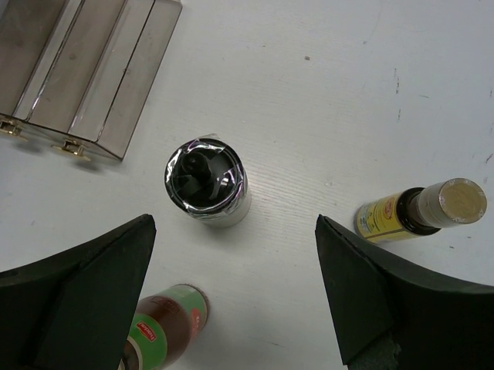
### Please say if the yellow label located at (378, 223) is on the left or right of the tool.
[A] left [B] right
[B]

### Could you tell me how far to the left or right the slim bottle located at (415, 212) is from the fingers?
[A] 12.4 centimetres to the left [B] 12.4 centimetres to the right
[B]

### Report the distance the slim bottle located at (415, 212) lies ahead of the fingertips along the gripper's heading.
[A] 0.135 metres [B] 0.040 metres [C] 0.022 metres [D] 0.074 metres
[B]

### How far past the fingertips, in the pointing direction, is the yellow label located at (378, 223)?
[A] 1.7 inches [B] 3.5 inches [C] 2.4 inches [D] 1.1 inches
[C]

